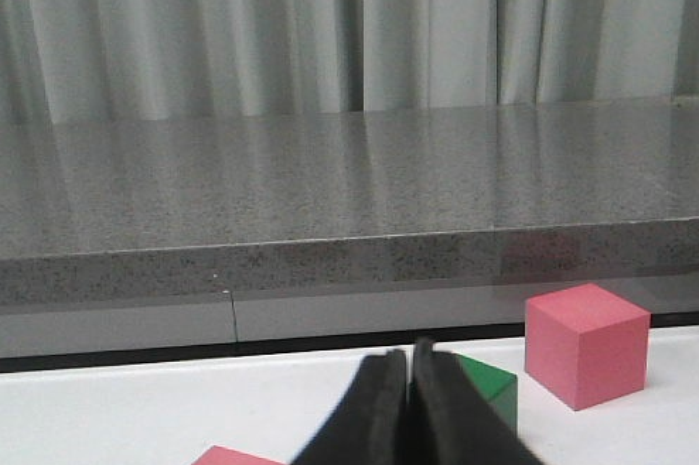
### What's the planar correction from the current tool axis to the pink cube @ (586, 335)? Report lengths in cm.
12.2cm right, 14.7cm down

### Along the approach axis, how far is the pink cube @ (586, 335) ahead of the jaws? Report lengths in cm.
30.8cm

